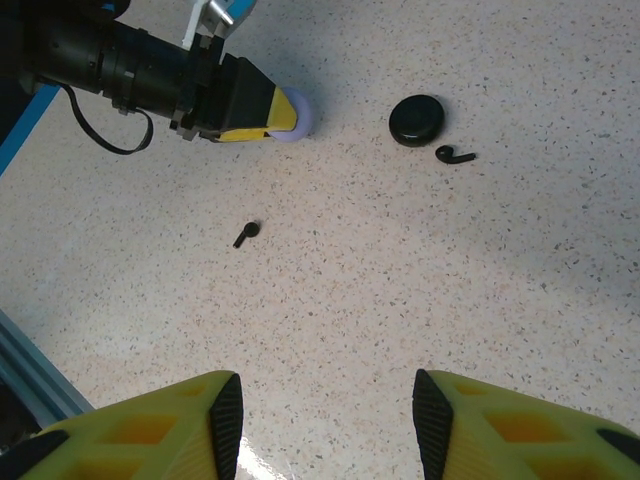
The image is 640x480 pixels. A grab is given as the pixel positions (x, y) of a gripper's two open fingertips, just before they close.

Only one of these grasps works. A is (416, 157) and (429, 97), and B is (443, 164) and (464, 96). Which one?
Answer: A

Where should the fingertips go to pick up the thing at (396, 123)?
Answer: [[380, 137], [457, 114]]

